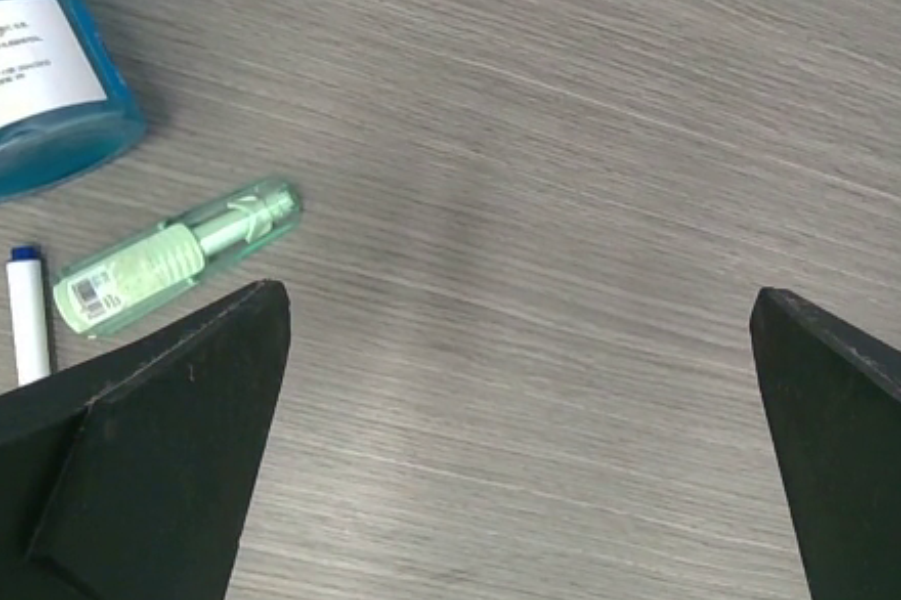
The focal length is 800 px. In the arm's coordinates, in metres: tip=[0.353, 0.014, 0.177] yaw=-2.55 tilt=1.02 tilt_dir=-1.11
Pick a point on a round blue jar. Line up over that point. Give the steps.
Round blue jar: at (3, 101)
Where the gripper would land: (434, 303)
Gap right in the image ≈ -0.130 m
Gap up in the image ≈ 0.055 m
Image right, in the arm's axes = (cos(yaw), sin(yaw)) = (cos(-2.55), sin(-2.55)) = (-0.830, -0.558)
Image up, in the arm's axes = (-sin(yaw), cos(yaw)) = (0.558, -0.830)
Move = gap right · image right + gap up · image up = -0.130 · (-0.830, -0.558) + 0.055 · (0.558, -0.830) = (0.139, 0.027) m
New position = tip + move = (0.353, 0.014) + (0.139, 0.027) = (0.492, 0.041) m
Distance to move = √(0.139² + 0.027²) = 0.142 m
Lined up to begin with (within 0.02 m)? 0.142 ≥ 0.02, so no
